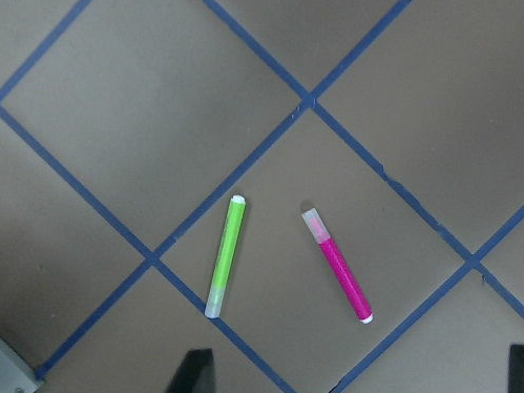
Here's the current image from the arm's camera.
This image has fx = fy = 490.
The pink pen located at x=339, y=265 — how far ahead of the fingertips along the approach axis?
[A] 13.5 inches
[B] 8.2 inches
A
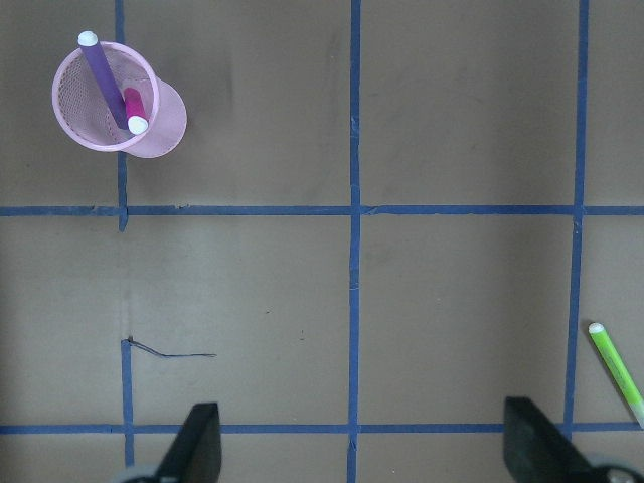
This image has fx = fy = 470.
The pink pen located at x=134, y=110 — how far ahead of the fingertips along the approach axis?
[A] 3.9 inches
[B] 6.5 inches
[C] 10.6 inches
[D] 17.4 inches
C
